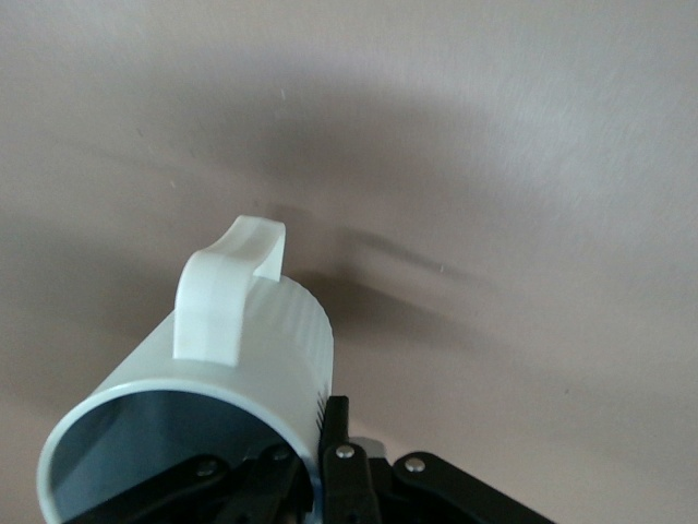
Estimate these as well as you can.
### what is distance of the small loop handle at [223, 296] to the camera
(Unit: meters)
0.111m.

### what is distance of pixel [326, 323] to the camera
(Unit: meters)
0.189m.

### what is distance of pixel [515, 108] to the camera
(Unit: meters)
0.181m.

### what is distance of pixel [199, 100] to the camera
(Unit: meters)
0.203m.

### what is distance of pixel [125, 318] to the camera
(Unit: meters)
0.250m.

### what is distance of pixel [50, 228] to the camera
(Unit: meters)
0.239m.

